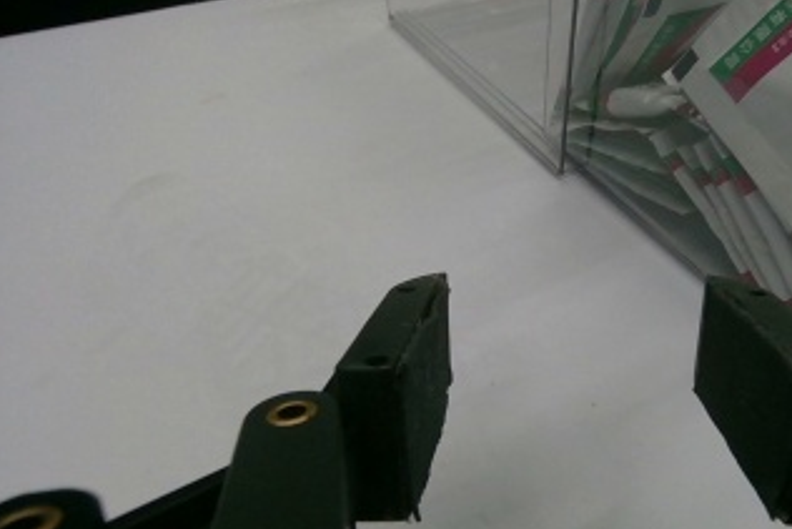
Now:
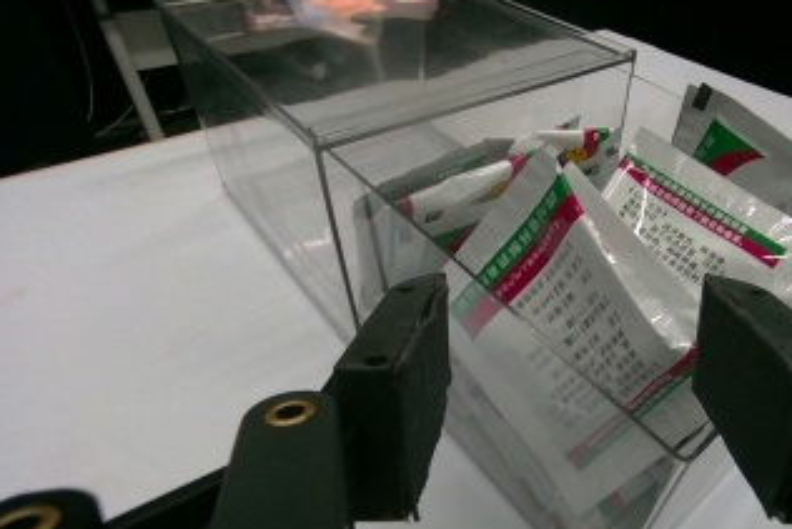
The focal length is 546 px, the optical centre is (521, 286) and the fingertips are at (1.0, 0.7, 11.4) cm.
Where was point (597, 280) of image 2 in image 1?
out of view
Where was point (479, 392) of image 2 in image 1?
[732, 166]
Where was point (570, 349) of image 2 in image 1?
out of view
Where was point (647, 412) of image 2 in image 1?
out of view
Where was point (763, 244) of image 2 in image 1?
out of view
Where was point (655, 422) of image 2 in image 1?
out of view
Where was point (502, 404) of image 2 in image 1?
[758, 174]
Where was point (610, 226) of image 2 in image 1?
out of view
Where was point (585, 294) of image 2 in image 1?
out of view
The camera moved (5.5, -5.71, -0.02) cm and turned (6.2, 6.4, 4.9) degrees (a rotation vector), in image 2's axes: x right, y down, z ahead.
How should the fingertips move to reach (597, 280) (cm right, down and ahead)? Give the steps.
In image 1: out of view, so can't triangulate
Estimated depth ≈ 13.5 cm
Right of the camera = (x − centre x) × depth ÷ focal length = (597 − 521) × 13.5 ÷ 546 = 1.9 cm
Down from the camera = (y − centre y) × depth ÷ focal length = (280 − 286) × 13.5 ÷ 546 = -0.1 cm
From the fingertips = (right, down, depth) − fingertips = (1.9, -0.1, 13.5) − (1.0, 0.7, 11.4) = (0.9, -0.8, 2.1) cm
Is that point where the fingertips would close? no
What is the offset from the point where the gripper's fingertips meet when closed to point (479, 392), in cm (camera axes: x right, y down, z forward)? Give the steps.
In image 1: (732, 166)
Lens distortion: small
Without the rotation = (732, 166) rotated by (-6.2, -6.4, -4.9) degrees = (654, 216)
Parallax in y = 216 − 392 = -176 px
Pixels from centre = 216 − 286 = -70 px
Depth = (focal length × move down − pixels from centre × move ahead) ÷ parallax = (546 × (-5.71) − (-70) × (-0.02)) ÷ (-176) = (-3117.66 − 1.4) ÷ (-176) = -3119.06 ÷ (-176) = 17.7 cm
Right of the camera = (x − centre x) × depth ÷ focal length = (479 − 521) × 17.7 ÷ 546 = -1.4 cm
Down from the camera = (y − centre y) × depth ÷ focal length = (392 − 286) × 17.7 ÷ 546 = 3.4 cm
From the fingertips = (right, down, depth) − fingertips = (-1.4, 3.4, 17.7) − (1.0, 0.7, 11.4) = (-2.4, 2.7, 6.3) cm
Is that point where the fingertips would close? no
